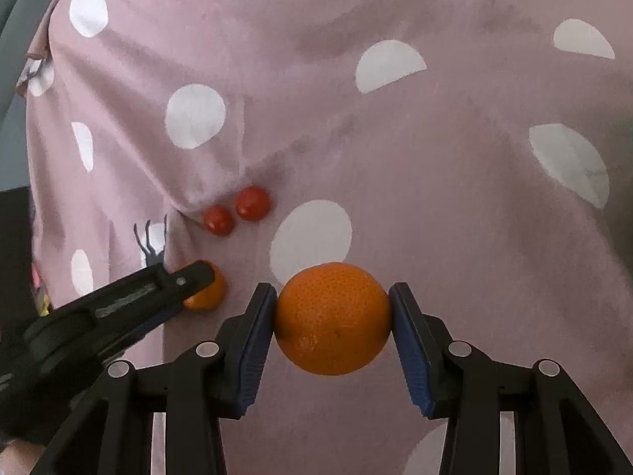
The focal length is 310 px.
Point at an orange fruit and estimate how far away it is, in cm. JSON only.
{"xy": [333, 311], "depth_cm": 9.3}
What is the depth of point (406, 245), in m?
0.18
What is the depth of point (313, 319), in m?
0.09
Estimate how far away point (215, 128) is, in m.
0.28
